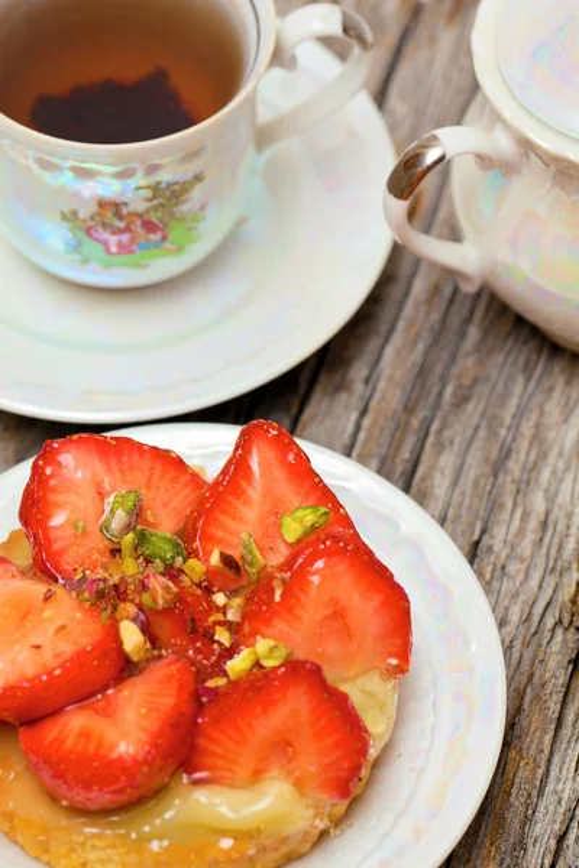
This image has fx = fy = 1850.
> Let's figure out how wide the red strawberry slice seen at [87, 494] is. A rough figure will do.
It measures about 4 centimetres.
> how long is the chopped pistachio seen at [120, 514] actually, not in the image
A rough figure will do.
My estimate is 1 centimetre.
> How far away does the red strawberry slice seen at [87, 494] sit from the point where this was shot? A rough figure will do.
Maybe 37 centimetres.
